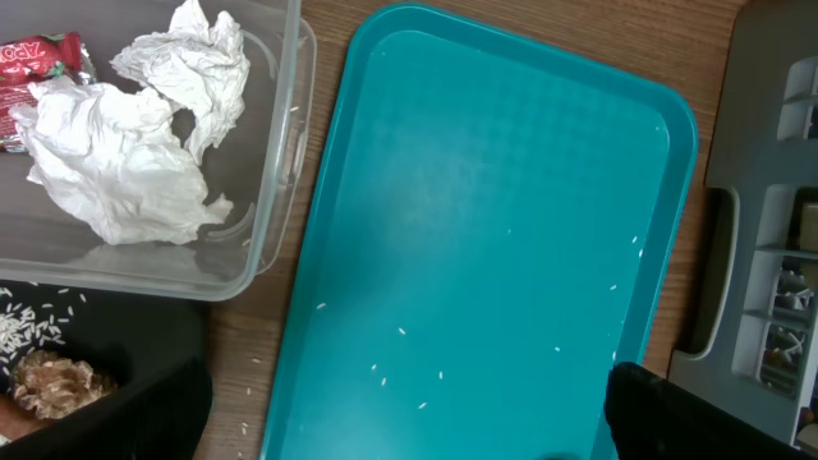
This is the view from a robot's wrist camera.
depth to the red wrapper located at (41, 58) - 0.245 m
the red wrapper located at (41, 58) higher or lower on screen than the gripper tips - higher
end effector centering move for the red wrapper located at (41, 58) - 0.219 m to the left; 0.057 m up
